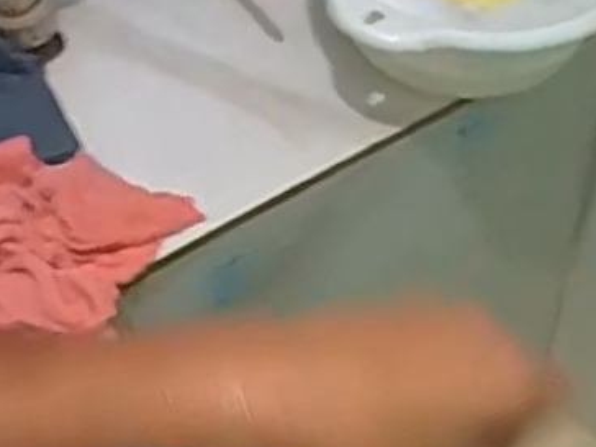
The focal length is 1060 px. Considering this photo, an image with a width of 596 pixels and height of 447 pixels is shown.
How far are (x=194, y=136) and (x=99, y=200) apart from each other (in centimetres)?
7.6

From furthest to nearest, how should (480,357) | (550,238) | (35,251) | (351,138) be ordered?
1. (550,238)
2. (351,138)
3. (35,251)
4. (480,357)

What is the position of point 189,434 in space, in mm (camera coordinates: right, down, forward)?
(-34, 65, 328)

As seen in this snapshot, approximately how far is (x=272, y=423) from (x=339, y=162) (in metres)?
0.311

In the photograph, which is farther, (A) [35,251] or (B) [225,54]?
(B) [225,54]

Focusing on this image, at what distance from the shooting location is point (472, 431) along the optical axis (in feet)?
1.161

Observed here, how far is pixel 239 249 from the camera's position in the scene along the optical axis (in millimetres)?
615

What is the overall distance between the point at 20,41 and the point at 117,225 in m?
0.150

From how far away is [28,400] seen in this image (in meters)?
0.328

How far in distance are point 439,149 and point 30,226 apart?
269 mm

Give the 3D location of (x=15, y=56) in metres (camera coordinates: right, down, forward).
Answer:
(-0.174, -0.103, 0.646)

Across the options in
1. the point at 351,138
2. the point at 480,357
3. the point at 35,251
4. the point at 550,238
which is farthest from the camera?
the point at 550,238

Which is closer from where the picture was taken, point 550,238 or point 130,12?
point 130,12

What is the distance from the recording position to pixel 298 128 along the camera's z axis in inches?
25.06

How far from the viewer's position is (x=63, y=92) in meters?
0.658

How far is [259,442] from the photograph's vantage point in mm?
332

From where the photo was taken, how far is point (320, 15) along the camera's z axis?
0.699 meters

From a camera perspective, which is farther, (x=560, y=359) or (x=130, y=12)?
(x=560, y=359)

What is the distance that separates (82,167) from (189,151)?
0.063 metres

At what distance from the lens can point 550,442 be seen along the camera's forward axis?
2.908 feet

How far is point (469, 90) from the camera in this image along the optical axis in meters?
0.655

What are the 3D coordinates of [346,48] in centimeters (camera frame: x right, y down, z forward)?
(3.1, -11.3, 67.9)

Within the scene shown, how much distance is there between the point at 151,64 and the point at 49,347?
36.8cm
